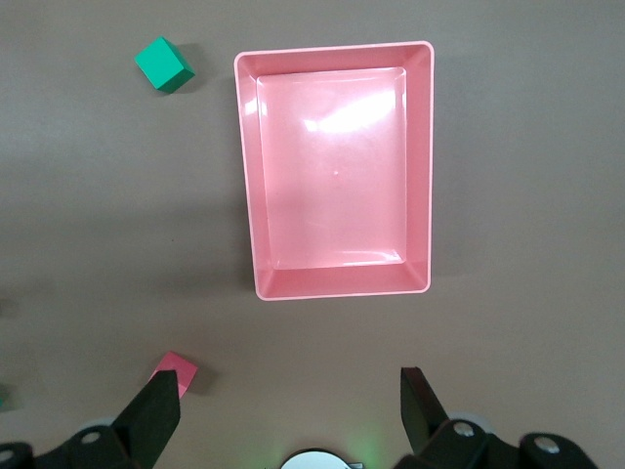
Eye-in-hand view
[INFO] lens-to-spot at pixel [16, 21] distance: 531 mm
[INFO] lens-to-spot at pixel [566, 258] distance: 611 mm
[INFO] lens-to-spot at pixel [236, 281] distance: 628 mm
[INFO] lens-to-spot at pixel [597, 181] distance: 579 mm
